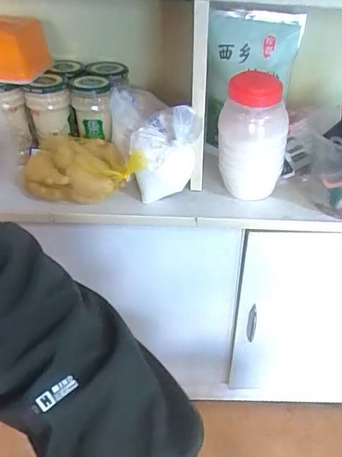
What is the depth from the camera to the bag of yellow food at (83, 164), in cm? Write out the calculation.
Opposite edges: (30, 156), (141, 169)
Physical size across the line of sight ≈ 18.1 cm
Size in pixels = √((141 − 30)² + (169 − 156)²) = 112 px
Focal length ≈ 420 px
Distance = focal length × physical size ÷ size in pixels = 420 × 18.1 ÷ 112 = 67.9 cm
